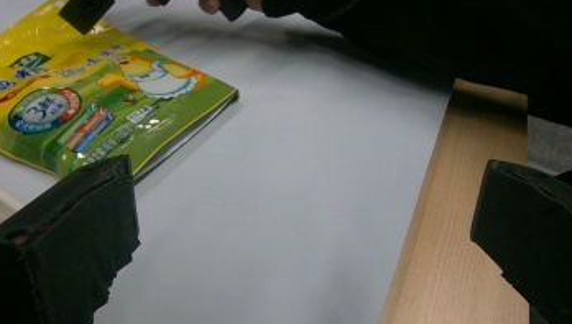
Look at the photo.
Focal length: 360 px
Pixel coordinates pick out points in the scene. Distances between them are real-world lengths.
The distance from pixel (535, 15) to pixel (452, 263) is 0.183 m.
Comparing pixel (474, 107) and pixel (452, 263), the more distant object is pixel (474, 107).
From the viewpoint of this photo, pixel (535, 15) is 0.254 m away.
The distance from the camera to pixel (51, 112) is 0.212 m.
